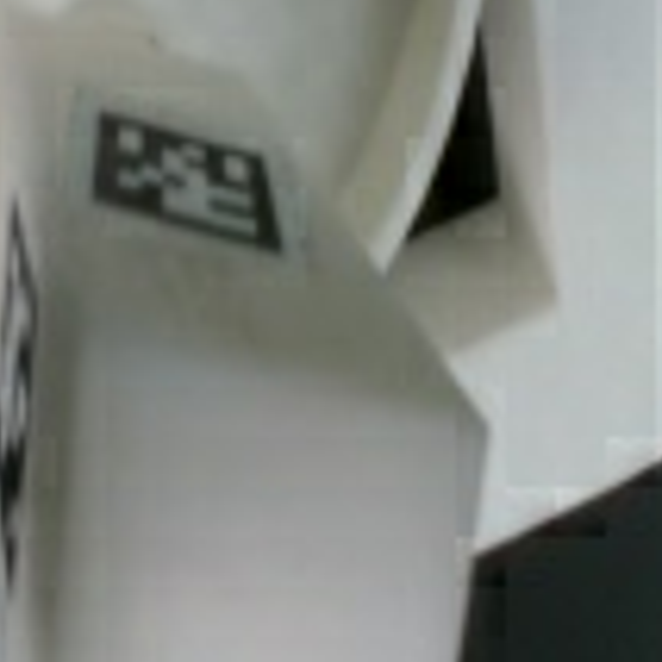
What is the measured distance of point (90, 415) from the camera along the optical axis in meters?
0.081

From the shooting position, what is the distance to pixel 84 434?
0.081m

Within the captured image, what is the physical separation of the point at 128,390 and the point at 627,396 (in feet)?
0.332

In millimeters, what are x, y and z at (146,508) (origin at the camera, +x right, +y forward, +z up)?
(-15, 83, -8)

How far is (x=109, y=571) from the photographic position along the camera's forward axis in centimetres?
8.4

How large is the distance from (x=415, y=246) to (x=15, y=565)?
0.093 metres

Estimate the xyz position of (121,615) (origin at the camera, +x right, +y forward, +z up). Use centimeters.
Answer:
(-1.8, 8.5, -1.4)

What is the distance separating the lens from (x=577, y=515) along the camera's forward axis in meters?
0.198

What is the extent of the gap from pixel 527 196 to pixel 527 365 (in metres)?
0.017

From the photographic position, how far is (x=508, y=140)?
0.550 ft

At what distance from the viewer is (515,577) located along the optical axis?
199 mm

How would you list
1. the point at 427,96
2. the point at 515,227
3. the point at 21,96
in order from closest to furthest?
the point at 21,96, the point at 427,96, the point at 515,227

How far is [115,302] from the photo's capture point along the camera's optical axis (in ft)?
0.274

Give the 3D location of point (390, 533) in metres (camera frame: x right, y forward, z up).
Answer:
(0.005, 0.087, -0.010)

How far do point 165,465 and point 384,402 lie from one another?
0.062ft

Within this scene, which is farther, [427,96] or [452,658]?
[427,96]

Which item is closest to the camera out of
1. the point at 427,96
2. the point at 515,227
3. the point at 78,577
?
the point at 78,577

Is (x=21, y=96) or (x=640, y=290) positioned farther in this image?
(x=640, y=290)

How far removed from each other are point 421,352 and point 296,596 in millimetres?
18

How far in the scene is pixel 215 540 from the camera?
85 mm

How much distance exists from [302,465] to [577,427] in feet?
0.281

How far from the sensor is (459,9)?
14.2 centimetres

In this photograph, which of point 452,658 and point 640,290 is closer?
point 452,658
